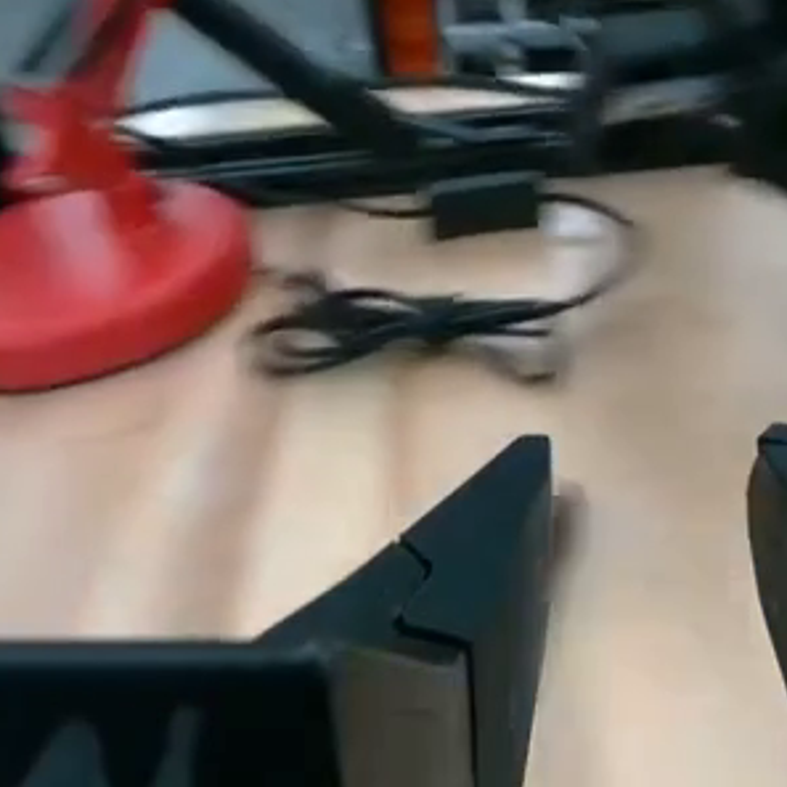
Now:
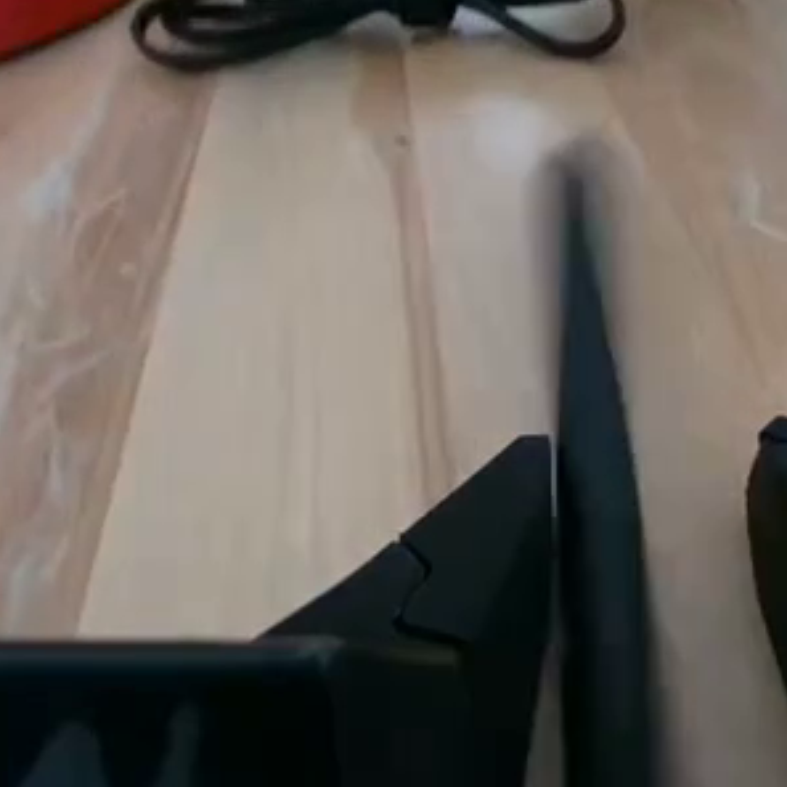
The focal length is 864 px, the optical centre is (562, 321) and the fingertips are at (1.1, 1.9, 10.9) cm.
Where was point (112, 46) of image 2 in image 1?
[229, 349]
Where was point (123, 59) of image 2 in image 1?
[235, 363]
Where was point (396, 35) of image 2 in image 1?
[419, 351]
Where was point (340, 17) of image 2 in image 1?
[381, 341]
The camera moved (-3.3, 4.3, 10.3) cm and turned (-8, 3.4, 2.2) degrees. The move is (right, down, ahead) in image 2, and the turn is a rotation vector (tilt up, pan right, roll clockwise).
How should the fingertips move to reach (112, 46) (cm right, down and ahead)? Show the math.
Match in image 1: (229, 349)
Lens distortion: small
With the camera's turn undone = (229, 349) rotated by (8, -3.4, -2.2) degrees = (166, 241)
Disparity in y = 241 - 46 = 195 px
Pixels from centre = 241 - 321 = -80 px
Depth = (focal length · move down - pixels from centre · move ahead) / disparity = (864 · 4.3 - (-80) · 10.3) / 195 = (3715.2 - (-824)) / 195 = 4539.2 / 195 = 23.3 cm
Right of the camera ≈ -12.3 cm
Down from the camera ≈ -7.5 cm
From the fingertips = (right, down, depth) - fingertips = (-12.3, -7.5, 23.3) - (1.1, 1.9, 10.9) = (-13.4, -9.4, 12.4) cm
Is that point where the fingertips would close? no
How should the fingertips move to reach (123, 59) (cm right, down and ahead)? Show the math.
Match in image 1: (235, 363)
Lens distortion: small
With the camera's turn undone = (235, 363) rotated by (8, -3.4, -2.2) degrees = (174, 256)
Disparity in y = 256 - 59 = 197 px
Pixels from centre = 256 - 321 = -65 px
Depth = (focal length · move down - pixels from centre · move ahead) / disparity = (864 · 4.3 - (-65) · 10.3) / 197 = (3715.2 - (-669.5)) / 197 = 4384.7 / 197 = 22.3 cm
Right of the camera ≈ -11.5 cm
Down from the camera ≈ -6.8 cm
From the fingertips = (right, down, depth) - fingertips = (-11.5, -6.8, 22.3) - (1.1, 1.9, 10.9) = (-12.6, -8.7, 11.4) cm
Is that point where the fingertips would close? no
